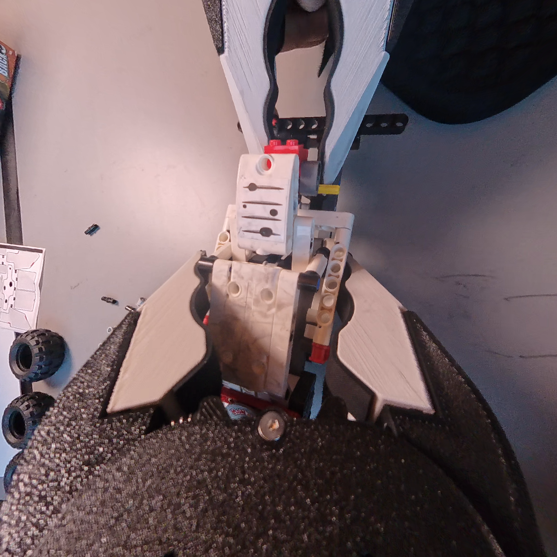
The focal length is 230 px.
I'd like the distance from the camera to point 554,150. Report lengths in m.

Looks like 0.148 m.

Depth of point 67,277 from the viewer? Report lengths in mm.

Its depth is about 271 mm.

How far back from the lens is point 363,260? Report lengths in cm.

Point 363,260 sits about 18.0 cm away.

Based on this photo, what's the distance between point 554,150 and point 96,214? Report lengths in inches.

Looks like 15.6 in.

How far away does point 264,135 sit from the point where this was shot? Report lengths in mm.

Maybe 119 mm.

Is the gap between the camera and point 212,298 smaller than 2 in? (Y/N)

N

